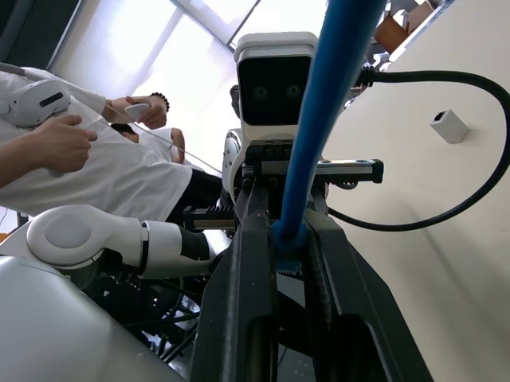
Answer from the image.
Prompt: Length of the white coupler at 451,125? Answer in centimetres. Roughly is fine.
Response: It's 4 cm long.

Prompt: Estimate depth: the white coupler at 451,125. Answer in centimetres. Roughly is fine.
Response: Close to 34 cm.

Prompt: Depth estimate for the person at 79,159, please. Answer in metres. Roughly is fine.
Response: Maybe 0.69 m.

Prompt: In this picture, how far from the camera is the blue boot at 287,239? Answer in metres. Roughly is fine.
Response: Somewhere near 0.08 m.

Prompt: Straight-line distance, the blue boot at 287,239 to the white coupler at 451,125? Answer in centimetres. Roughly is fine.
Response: ~34 cm

